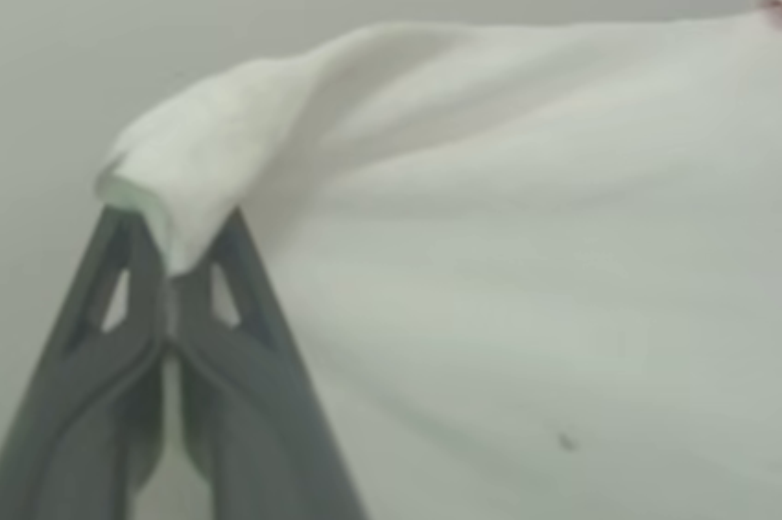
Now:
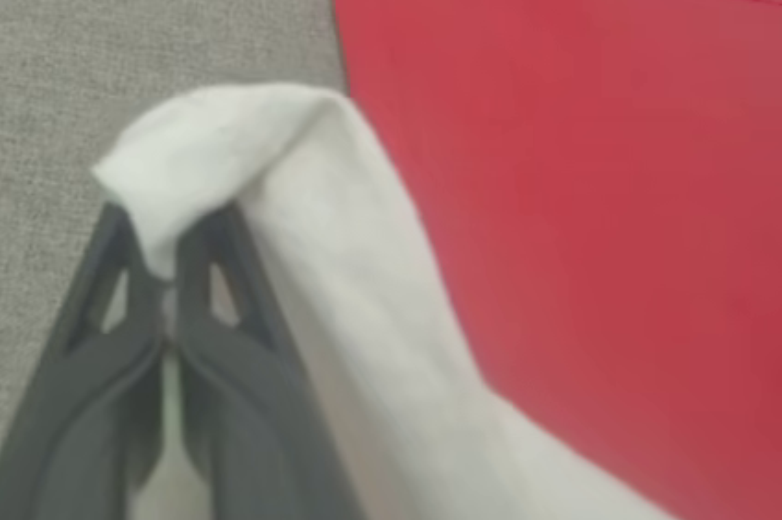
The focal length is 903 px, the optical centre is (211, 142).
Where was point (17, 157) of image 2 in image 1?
out of view
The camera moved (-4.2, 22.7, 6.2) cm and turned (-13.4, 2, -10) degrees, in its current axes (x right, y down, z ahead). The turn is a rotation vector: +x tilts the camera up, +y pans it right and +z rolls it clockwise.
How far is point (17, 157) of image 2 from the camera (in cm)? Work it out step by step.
Match in image 1: out of view, so can't triangulate
Estimated depth: about 19.9 cm
